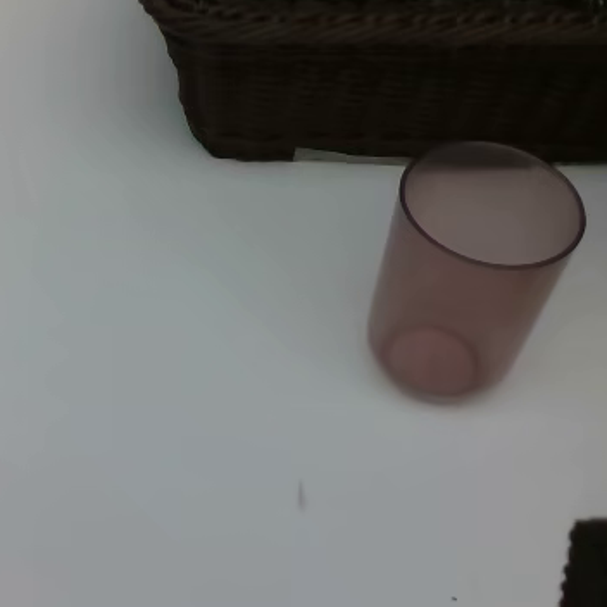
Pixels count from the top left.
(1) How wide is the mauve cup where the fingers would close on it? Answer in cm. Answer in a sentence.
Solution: My estimate is 6 centimetres.
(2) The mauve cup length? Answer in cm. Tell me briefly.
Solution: Around 10 centimetres, longest side.
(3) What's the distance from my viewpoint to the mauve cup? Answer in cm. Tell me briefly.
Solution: Looks like 42 centimetres.
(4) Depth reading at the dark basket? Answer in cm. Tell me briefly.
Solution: Maybe 46 centimetres.
